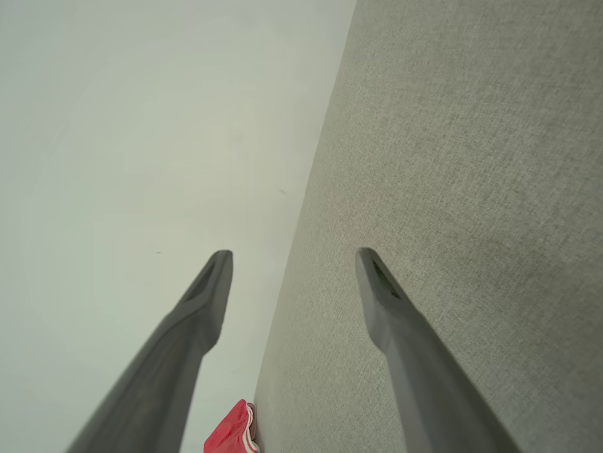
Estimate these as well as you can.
Q1. Measure how far point [527, 135] and point [340, 92] are from each other. [centimetres] Answer in a sentence.
A1. It's about 25.8 centimetres.

Q2. Ranking point [9, 318] and point [182, 155] by distance from the camera, which comes out farther? Answer in a sentence.
A2. I think point [9, 318].

Q3. Point [527, 135] and point [83, 222]: which one is nearer to the camera? Answer in a sentence.
A3. It looks like point [527, 135] is nearer.

Q4. the depth at point [558, 407]? [centimetres] Tell me briefly.
A4. Somewhere near 10.9 centimetres.

